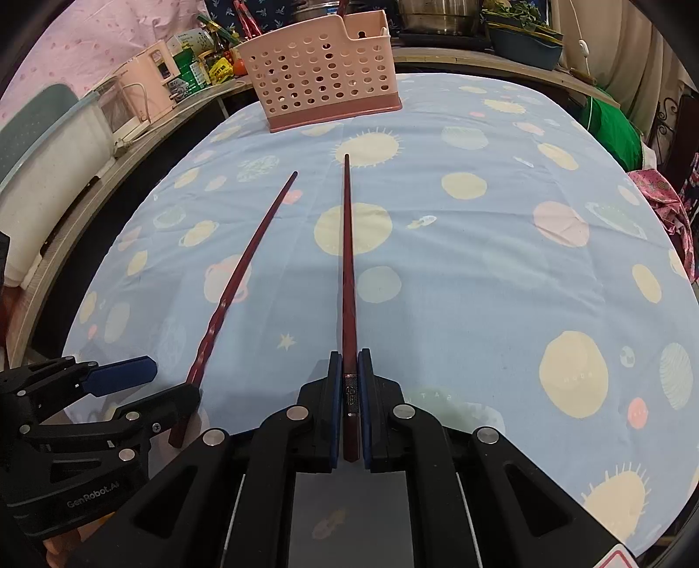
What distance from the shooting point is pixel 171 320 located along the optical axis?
169mm

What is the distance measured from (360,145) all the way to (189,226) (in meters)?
0.188

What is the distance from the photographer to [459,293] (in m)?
0.137

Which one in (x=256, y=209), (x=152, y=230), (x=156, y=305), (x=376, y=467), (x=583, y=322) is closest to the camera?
(x=376, y=467)

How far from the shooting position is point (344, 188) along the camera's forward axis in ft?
0.665

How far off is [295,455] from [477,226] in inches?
6.33

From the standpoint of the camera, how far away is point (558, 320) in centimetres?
11.5

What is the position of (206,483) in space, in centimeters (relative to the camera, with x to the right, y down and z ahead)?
(-3.5, 4.6, 4.6)

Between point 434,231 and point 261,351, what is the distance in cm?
12.6

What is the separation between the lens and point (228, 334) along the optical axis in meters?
0.152

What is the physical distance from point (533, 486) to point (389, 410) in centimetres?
5.2

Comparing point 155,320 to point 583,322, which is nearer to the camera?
point 583,322

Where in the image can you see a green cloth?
(612, 127)

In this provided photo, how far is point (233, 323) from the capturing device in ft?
0.510

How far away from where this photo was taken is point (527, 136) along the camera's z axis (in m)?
0.211

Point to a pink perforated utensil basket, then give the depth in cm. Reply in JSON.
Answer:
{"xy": [323, 74], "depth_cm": 24.6}

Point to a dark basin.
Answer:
(524,44)

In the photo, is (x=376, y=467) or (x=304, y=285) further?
(x=304, y=285)

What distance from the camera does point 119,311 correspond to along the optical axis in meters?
0.191

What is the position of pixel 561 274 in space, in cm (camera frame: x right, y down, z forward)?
(12.6, -1.1, 12.7)

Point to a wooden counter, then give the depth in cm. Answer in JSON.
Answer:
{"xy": [161, 128], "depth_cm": 35.7}
